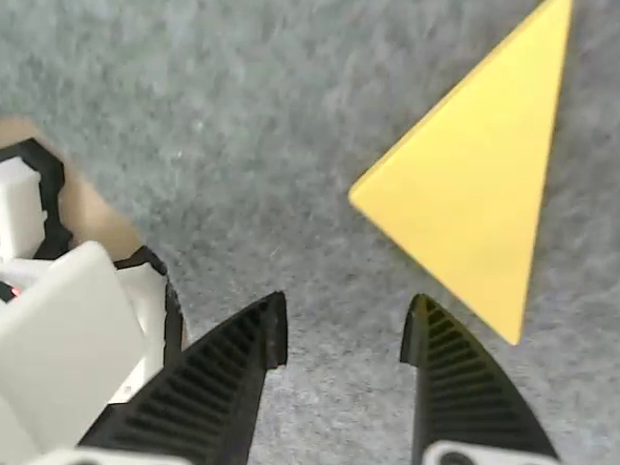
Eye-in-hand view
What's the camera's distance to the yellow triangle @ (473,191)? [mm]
Around 132 millimetres.
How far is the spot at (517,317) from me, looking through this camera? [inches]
Around 5.8 inches.
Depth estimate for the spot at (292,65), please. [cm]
Around 12.9 centimetres.
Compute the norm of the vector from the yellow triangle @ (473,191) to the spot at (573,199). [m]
Around 0.028 metres.
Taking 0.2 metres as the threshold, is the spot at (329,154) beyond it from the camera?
No.
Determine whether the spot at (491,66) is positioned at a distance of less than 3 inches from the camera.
No.
